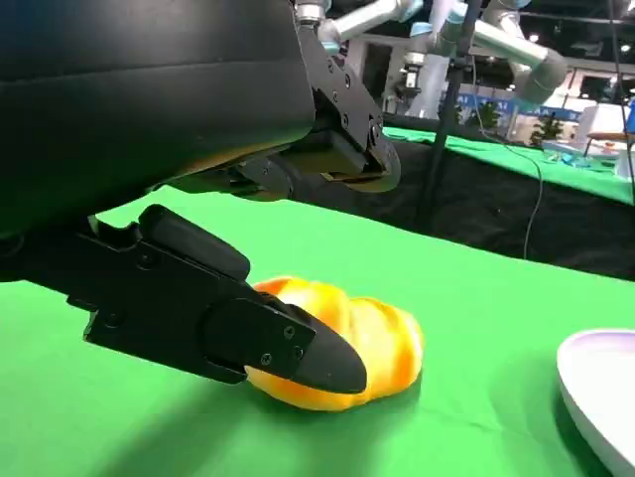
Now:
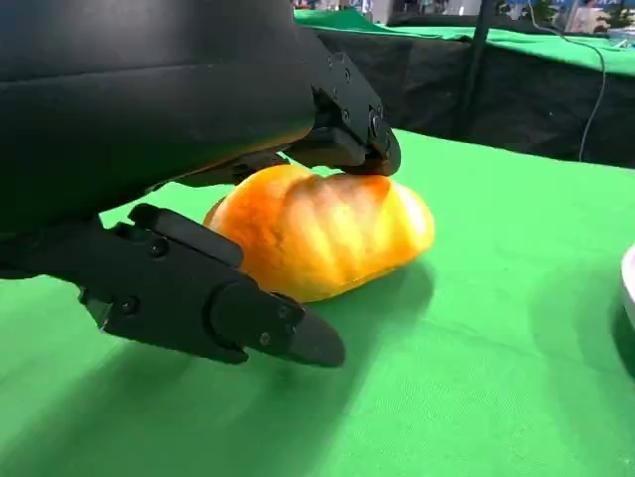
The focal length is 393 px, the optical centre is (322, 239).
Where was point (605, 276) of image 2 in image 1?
[548, 364]
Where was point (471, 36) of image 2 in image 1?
[432, 140]
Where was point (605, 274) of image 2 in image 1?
[548, 362]
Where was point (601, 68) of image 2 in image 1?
[538, 177]
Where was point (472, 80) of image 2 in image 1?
[433, 177]
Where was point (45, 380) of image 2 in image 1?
[95, 444]
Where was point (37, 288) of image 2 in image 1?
[71, 359]
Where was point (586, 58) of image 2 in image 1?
[526, 167]
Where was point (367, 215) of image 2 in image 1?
[366, 311]
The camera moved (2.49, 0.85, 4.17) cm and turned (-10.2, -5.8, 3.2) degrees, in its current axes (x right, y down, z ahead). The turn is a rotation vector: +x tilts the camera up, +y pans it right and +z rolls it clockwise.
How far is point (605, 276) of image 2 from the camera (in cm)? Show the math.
Match in image 1: (548, 364)
Lens distortion: small
Without the rotation = (548, 364) rotated by (10.2, 5.8, -3.2) degrees = (599, 282)
Disparity in x = 599 - 605 = -6 px, too small to triangulate
Depth by eye ≈ 20.9 cm
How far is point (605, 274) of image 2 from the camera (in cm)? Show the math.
Match in image 1: (548, 362)
Lens distortion: small
Without the rotation = (548, 362) rotated by (10.2, 5.8, -3.2) degrees = (599, 280)
Disparity in x = 599 - 605 = -6 px, too small to triangulate
Depth by eye ≈ 21.1 cm
